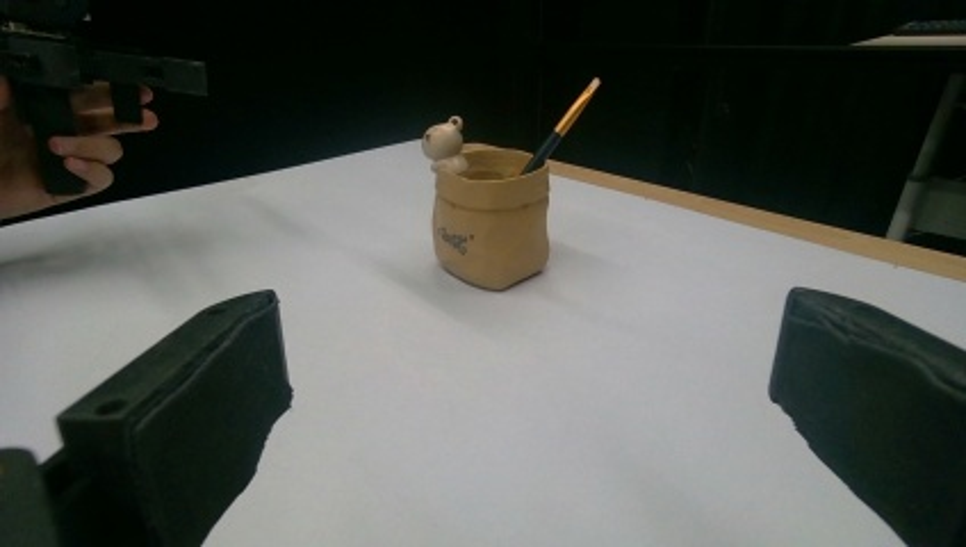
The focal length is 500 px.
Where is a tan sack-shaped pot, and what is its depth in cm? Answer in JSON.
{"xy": [490, 245], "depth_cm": 31.6}
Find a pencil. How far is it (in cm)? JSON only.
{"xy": [538, 160], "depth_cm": 31.8}
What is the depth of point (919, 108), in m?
1.440
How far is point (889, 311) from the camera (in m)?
0.293
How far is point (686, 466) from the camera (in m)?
0.199
